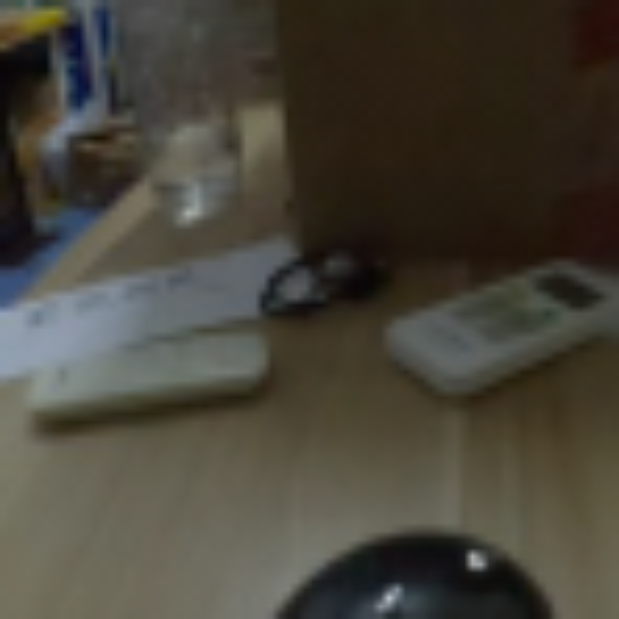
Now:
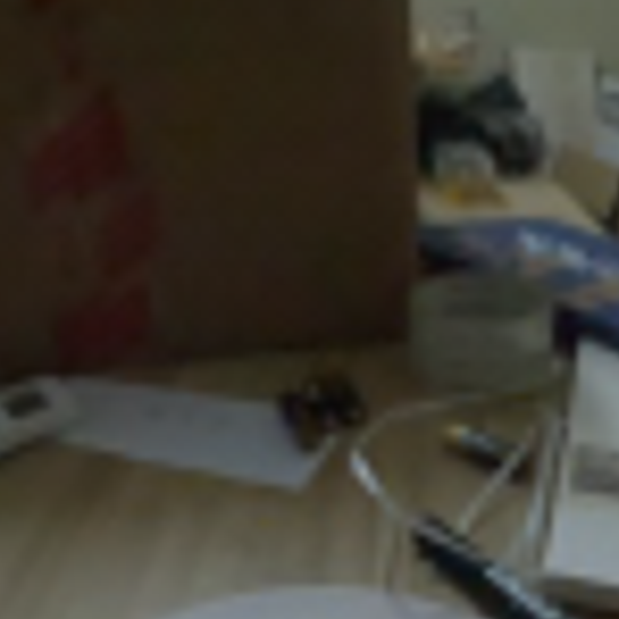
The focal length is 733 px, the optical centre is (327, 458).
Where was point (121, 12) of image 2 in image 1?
out of view
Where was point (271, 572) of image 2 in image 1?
out of view
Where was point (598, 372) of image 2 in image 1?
out of view
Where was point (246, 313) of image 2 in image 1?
out of view
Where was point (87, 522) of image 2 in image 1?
out of view
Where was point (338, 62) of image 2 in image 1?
out of view
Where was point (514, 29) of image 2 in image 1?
out of view
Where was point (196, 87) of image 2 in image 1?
out of view
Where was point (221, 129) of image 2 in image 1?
out of view
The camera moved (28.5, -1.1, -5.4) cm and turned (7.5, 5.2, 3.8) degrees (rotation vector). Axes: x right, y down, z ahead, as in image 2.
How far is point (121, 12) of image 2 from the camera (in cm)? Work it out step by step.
Same point in image 1: out of view, so can't triangulate
Depth by eye ~ 37.5 cm
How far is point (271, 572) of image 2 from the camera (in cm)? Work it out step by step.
Same point in image 1: out of view, so can't triangulate
Depth by eye ~ 32.4 cm
